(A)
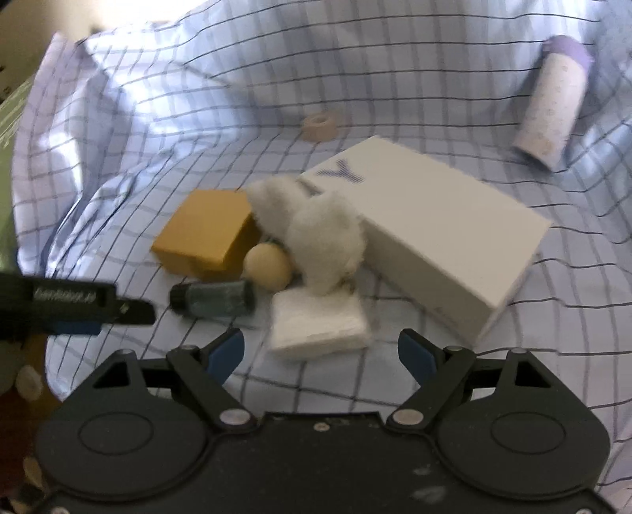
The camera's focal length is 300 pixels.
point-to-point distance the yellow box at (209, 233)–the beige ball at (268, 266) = 7.0 cm
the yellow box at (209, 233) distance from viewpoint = 23.8 cm
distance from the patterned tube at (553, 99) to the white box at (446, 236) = 25.3 cm
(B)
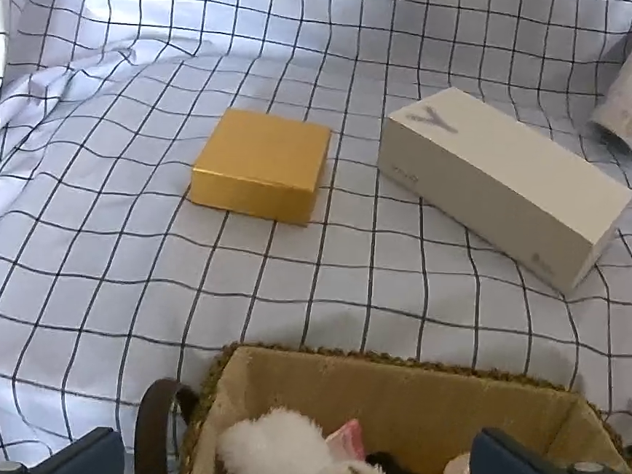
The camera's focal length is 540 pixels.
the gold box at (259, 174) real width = 8.8 cm
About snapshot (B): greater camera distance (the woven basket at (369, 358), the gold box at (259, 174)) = The gold box
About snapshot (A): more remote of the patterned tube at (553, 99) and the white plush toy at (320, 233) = The patterned tube
